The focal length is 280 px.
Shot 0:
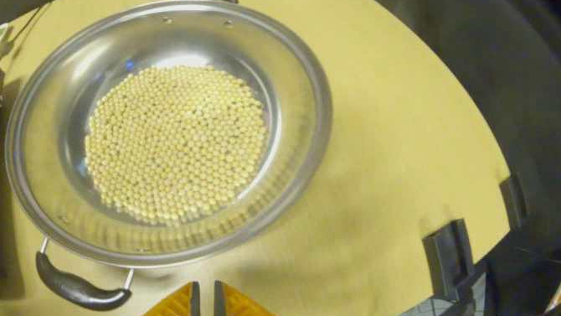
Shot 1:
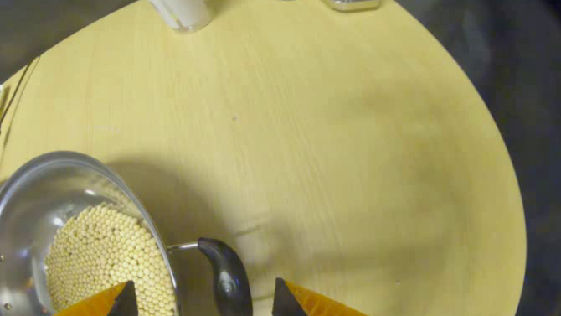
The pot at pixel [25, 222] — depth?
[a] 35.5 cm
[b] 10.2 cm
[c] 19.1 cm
[c] 19.1 cm
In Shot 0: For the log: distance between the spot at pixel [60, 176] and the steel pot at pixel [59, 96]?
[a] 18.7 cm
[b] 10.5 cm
[b] 10.5 cm
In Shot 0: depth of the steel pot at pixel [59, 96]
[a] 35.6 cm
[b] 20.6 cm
[b] 20.6 cm
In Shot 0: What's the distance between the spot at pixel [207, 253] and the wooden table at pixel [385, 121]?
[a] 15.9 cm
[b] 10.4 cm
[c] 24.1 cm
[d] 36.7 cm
[c] 24.1 cm
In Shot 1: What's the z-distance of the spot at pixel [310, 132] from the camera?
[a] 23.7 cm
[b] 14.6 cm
[a] 23.7 cm
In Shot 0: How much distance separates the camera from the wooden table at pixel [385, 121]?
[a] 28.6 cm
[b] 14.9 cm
[a] 28.6 cm
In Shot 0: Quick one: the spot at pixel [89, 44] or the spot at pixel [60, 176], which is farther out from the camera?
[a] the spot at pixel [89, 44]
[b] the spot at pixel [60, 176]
[a] the spot at pixel [89, 44]
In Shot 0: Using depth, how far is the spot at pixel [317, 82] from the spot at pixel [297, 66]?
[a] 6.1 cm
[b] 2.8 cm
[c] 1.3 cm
[b] 2.8 cm
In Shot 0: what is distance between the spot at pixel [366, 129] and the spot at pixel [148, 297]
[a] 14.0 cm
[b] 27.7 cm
[b] 27.7 cm
